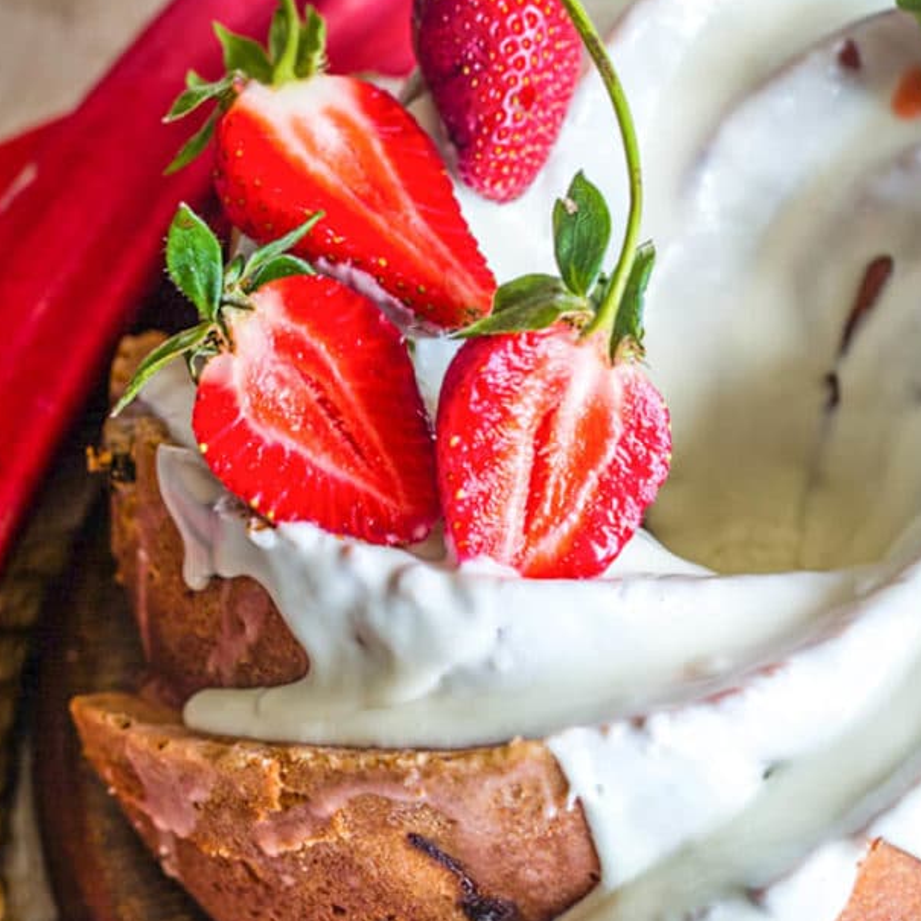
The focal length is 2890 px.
What is the distance between the camera and the green stem on cake @ [618, 105]? Use a full sentence. The camera is separated from the green stem on cake @ [618, 105] by 30.2 centimetres.
How far into the scene is the sliced strawberry cross-section @ [299, 390], counting from the camera? Use a full sentence. The depth at the sliced strawberry cross-section @ [299, 390] is 31.5 centimetres.
What is the depth value of point [254, 553]? Use a full sentence. Looking through the camera, point [254, 553] is about 32.6 centimetres away.
Quick one: depth of point [343, 684]? Use a full sentence. The range from the camera to point [343, 684] is 32.6 centimetres.
what is distance of point [428, 885] to the camera
Use a full sentence. The photo places point [428, 885] at a depth of 32.5 centimetres.
